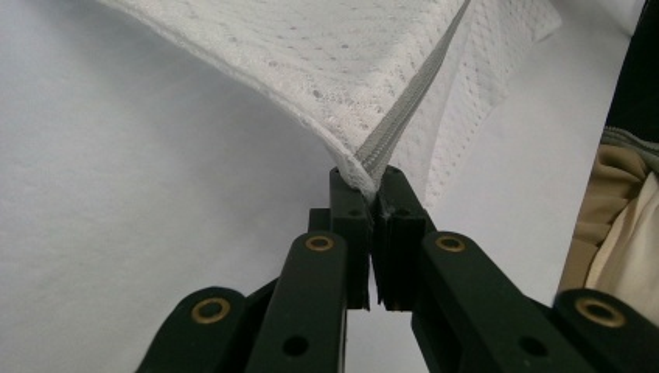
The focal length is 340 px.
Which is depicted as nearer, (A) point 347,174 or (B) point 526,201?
(A) point 347,174

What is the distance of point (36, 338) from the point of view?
8.7 centimetres

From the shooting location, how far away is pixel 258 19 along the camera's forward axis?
0.417 ft

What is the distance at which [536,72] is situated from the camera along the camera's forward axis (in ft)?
0.758

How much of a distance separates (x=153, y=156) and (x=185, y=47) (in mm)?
37

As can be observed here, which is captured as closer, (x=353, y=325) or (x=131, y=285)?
(x=131, y=285)

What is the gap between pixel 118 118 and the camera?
10.9cm

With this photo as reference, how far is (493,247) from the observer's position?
0.552 ft

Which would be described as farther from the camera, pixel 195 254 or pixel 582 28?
pixel 582 28

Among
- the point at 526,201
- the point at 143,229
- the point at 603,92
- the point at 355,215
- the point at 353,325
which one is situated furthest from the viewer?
the point at 603,92

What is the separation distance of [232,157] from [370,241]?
0.065 m

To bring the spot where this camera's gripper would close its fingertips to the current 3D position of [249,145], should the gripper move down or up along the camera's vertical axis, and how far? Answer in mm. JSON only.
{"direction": "up", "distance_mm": 22}

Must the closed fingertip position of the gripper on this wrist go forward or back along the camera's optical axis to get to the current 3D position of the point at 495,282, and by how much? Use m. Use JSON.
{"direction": "back", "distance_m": 0.054}

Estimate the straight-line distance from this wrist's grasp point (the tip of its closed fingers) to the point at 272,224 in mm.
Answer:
33

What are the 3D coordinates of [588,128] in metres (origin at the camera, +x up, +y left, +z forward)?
(0.042, -0.189, 0.243)

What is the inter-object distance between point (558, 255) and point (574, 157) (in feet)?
0.248

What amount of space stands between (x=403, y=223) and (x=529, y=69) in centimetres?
21.3

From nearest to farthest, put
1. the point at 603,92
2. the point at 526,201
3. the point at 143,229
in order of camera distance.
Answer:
the point at 143,229 < the point at 526,201 < the point at 603,92

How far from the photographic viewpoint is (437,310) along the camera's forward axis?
67 millimetres

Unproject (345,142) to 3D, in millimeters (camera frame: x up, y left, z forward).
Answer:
(12, -5, 94)

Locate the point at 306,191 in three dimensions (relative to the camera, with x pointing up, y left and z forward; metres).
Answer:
(-0.002, 0.008, 0.132)

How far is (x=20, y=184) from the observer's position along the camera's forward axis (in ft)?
0.308

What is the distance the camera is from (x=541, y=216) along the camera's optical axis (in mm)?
192

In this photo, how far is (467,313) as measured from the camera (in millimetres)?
52

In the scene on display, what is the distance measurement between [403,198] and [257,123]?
71mm

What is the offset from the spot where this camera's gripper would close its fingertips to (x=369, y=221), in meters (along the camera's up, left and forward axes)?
(-0.002, 0.001, -0.030)

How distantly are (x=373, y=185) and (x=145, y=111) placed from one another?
0.267 ft
